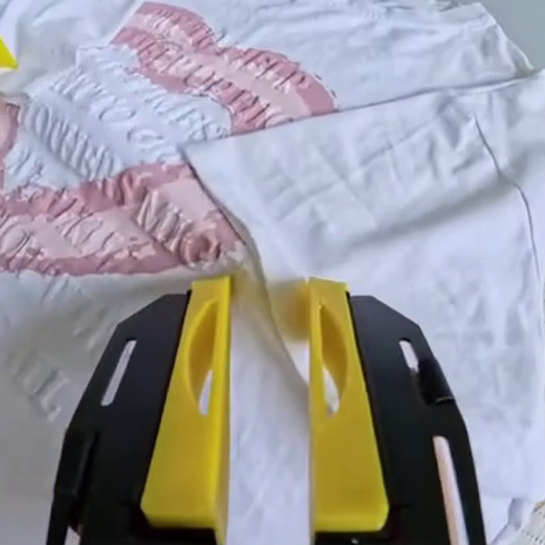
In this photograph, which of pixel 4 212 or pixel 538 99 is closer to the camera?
pixel 4 212

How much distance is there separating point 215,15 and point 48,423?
0.37m

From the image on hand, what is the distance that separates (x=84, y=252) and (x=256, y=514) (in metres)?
0.20

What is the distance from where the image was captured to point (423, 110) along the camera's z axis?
0.29 m

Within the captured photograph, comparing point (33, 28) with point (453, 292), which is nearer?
point (453, 292)

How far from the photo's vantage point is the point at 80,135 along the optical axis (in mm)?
273

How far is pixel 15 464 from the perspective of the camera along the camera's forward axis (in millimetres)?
199

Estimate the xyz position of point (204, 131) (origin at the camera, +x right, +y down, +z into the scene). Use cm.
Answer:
(-5.0, -10.4, 27.5)

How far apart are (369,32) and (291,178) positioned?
195 millimetres

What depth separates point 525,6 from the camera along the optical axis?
0.40 metres

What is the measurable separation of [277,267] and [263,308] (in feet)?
0.09

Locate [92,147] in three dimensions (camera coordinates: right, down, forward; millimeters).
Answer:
(-135, -95, 269)

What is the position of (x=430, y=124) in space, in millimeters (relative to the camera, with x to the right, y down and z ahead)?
(127, -121, 290)

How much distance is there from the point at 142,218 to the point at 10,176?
0.12 meters

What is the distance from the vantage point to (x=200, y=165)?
0.847 feet

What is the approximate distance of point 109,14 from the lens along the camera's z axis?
33.0cm

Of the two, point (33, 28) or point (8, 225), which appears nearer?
point (8, 225)

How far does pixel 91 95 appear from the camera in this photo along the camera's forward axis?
0.943ft

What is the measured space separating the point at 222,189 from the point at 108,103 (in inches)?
5.16

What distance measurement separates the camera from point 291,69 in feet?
1.00

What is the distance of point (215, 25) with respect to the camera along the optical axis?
0.32 meters
